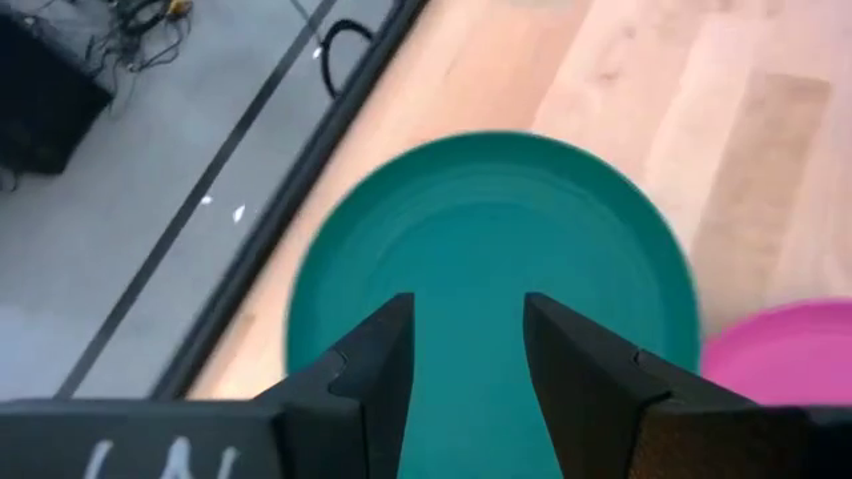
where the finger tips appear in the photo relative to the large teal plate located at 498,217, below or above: Below.
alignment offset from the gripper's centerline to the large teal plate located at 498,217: Right by 3.9 cm, then down by 3.3 cm.
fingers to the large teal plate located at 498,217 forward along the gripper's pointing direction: 20.3 cm.
